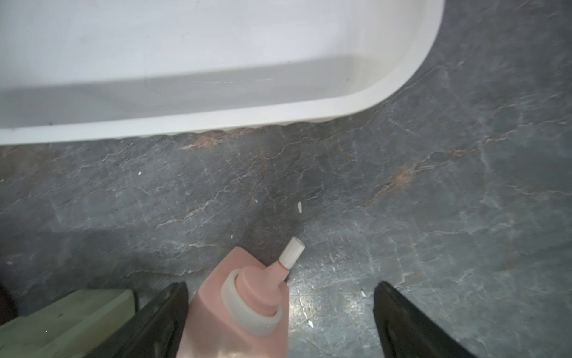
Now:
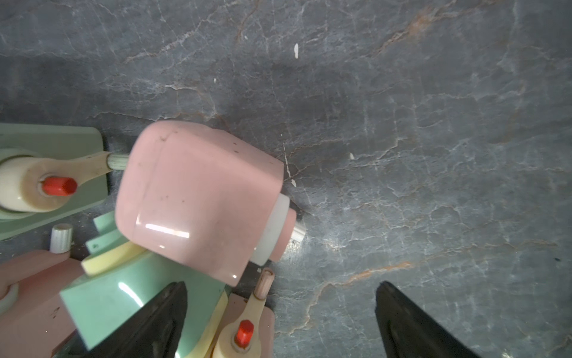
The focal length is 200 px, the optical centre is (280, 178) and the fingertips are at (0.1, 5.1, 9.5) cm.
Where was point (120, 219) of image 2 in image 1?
out of view
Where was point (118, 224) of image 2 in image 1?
out of view
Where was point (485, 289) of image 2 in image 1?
out of view
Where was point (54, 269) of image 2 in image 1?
out of view
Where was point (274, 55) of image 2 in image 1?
[281, 212]
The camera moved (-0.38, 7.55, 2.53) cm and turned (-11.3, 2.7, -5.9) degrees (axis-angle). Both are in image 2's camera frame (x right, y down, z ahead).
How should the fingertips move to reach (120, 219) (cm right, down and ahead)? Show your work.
Match in image 1: out of view, so can't triangulate
Depth ≈ 8.5 cm
Right of the camera = (x − centre x) × depth ÷ focal length = (120 − 280) × 8.5 ÷ 200 = -6.8 cm
Down from the camera = (y − centre y) × depth ÷ focal length = (219 − 178) × 8.5 ÷ 200 = 1.7 cm
From the fingertips = (right, down, depth) − fingertips = (-6.8, 1.7, 8.5) − (0.1, 5.1, 9.5) = (-6.9, -3.4, -1.0) cm
Is that point where the fingertips would close? no
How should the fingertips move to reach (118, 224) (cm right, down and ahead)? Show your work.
Match in image 1: out of view, so can't triangulate
Depth ≈ 8.6 cm
Right of the camera = (x − centre x) × depth ÷ focal length = (118 − 280) × 8.6 ÷ 200 = -7.0 cm
Down from the camera = (y − centre y) × depth ÷ focal length = (224 − 178) × 8.6 ÷ 200 = 2.0 cm
From the fingertips = (right, down, depth) − fingertips = (-7.0, 2.0, 8.6) − (0.1, 5.1, 9.5) = (-7.1, -3.1, -0.9) cm
Is that point where the fingertips would close? no
